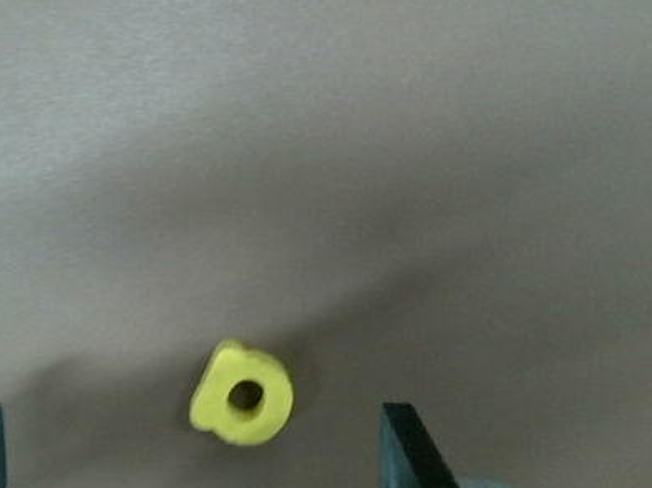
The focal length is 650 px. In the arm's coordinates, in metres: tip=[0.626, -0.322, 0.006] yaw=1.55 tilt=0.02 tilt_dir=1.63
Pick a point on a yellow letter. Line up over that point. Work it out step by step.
Yellow letter: pixel (244, 394)
Spot straight below the gripper: (195, 403)
Offset right in the picture ≈ 0.014 m
Offset up in the picture ≈ -0.001 m
Picture right, in the arm's axes = (cos(yaw), sin(yaw)) = (cos(1.55), sin(1.55)) = (0.021, 1.000)
Picture up, in the arm's axes = (-sin(yaw), cos(yaw)) = (-1.000, 0.021)
Move = offset right * picture right + offset up * picture up = 0.014 * (0.021, 1.000) + (-0.001) * (-1.000, 0.021) = (0.001, 0.014) m
New position = tip + move = (0.626, -0.322) + (0.001, 0.014) = (0.627, -0.308) m
Length of the move = sqrt(0.001^2 + 0.014^2) = 0.014 m
Already lined up (within 0.02 m)? 0.014 < 0.02, so yes
